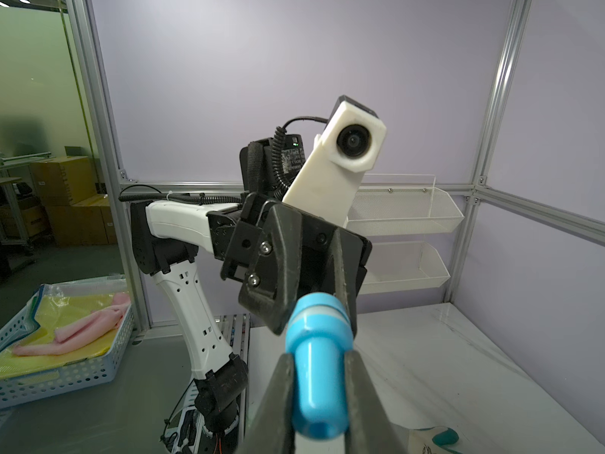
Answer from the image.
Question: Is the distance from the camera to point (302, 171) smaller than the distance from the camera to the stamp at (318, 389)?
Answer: no

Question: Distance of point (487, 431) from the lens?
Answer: 51.5 cm

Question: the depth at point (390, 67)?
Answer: 63.9 cm

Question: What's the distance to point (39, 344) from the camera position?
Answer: 66.3 cm

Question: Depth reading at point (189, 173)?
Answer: 66.3 cm

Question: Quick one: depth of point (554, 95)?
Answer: 56.1 cm

